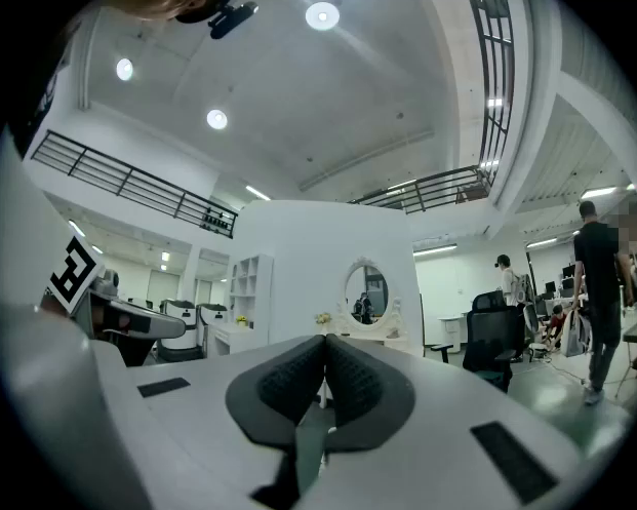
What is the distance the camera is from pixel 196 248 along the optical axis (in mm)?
3298

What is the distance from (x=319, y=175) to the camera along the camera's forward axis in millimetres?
5702

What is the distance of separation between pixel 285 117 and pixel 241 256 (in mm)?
3850

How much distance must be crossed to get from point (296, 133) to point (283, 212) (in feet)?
9.962

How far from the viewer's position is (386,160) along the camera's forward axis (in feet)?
15.787

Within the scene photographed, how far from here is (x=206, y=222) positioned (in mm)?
3707

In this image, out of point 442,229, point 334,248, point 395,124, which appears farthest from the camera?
point 395,124

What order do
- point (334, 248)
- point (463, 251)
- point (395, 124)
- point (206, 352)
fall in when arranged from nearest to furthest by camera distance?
point (334, 248) < point (206, 352) < point (463, 251) < point (395, 124)

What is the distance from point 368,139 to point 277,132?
2792mm

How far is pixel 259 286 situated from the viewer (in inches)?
90.90

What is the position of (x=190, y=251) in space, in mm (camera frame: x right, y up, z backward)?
(-3120, 80, -3200)

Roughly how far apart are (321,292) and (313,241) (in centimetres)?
71.1

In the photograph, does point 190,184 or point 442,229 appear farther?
point 190,184

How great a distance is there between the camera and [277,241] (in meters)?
2.640

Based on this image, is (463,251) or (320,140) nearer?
(463,251)

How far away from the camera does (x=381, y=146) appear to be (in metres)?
4.327

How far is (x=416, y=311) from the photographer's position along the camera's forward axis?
1146 millimetres

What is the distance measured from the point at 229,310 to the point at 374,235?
2.929 m

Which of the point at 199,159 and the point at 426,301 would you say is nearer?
the point at 426,301

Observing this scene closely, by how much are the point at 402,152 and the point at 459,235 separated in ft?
11.337

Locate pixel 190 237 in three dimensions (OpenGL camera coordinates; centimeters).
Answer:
(-313.5, 43.0, -320.5)

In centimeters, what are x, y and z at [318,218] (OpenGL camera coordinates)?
(-0.1, 52.9, -219.4)

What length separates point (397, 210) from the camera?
4.980 feet
